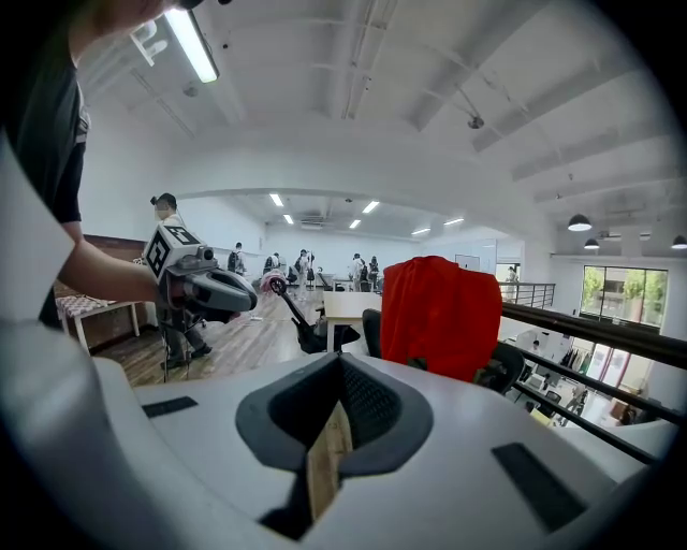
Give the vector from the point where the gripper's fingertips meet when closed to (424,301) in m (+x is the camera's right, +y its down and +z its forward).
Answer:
(0.172, 0.004, 0.201)

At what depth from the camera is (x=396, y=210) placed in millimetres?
4898

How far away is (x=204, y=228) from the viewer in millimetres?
2941

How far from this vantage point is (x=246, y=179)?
1946mm

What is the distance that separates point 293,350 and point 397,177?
3067mm

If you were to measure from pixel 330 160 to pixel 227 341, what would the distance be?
3106 millimetres

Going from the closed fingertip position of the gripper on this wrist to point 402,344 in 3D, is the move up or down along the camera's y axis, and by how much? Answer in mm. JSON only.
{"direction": "down", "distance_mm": 116}

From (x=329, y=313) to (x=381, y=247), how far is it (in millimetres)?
4291

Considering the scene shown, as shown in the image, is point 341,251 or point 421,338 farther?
point 341,251

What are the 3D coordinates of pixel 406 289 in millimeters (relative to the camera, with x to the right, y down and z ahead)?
(142, 36, 351)

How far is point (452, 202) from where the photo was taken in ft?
8.48

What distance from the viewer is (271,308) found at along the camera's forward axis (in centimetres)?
386.3

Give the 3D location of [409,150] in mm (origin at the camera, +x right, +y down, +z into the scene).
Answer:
(1130, -2091, 2270)

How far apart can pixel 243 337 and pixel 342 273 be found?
143.96 inches

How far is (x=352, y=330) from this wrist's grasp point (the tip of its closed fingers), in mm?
1681

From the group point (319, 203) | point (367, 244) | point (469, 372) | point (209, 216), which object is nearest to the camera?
point (469, 372)

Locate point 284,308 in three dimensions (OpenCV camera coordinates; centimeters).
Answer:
(-149.5, 90.9, 398.9)

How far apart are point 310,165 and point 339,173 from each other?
0.44 metres

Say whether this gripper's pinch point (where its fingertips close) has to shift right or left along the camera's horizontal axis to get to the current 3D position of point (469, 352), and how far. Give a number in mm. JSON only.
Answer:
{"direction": "right", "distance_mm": 257}

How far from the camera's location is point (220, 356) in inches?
64.61

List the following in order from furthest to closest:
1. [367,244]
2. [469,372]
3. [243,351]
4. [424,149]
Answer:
[367,244]
[424,149]
[243,351]
[469,372]

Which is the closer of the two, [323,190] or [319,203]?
[323,190]

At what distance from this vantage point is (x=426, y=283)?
0.31 meters

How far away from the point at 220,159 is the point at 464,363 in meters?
3.25

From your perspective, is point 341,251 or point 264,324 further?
point 341,251

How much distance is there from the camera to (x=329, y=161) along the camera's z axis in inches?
83.52

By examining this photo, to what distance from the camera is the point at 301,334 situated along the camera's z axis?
158.6 cm
